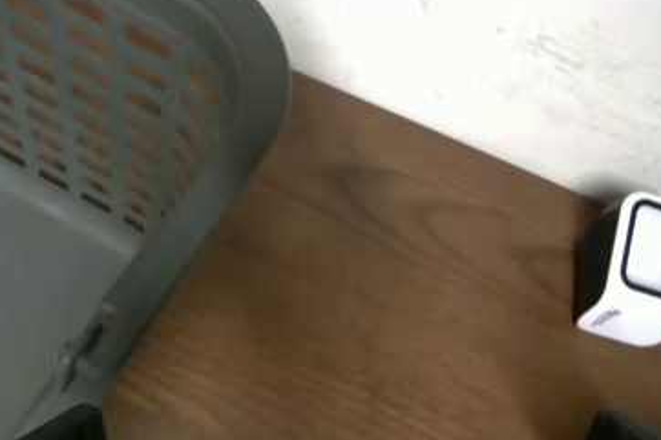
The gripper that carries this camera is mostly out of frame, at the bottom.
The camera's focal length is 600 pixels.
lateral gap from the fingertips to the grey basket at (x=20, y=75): Left: 20.5 cm
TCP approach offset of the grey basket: 31.0 cm
